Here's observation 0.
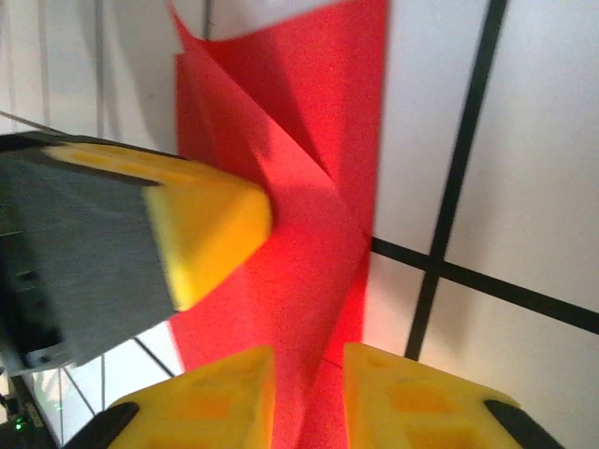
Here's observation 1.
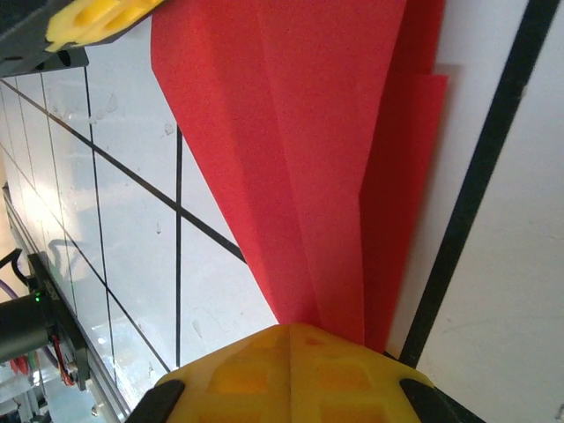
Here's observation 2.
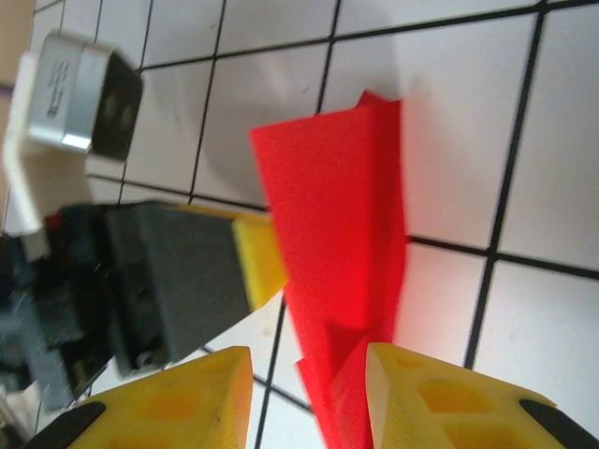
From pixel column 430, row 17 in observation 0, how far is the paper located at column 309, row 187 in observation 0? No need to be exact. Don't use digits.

five centimetres

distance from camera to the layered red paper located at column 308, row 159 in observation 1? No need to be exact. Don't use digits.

eight centimetres

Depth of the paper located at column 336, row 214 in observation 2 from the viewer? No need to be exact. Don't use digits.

fifteen centimetres

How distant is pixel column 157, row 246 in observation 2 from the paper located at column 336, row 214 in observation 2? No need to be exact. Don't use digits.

seven centimetres

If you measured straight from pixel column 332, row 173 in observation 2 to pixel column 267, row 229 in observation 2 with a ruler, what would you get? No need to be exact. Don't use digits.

three centimetres

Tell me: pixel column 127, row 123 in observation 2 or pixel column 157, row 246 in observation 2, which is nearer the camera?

pixel column 157, row 246 in observation 2

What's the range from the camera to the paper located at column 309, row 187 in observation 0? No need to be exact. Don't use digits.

eleven centimetres

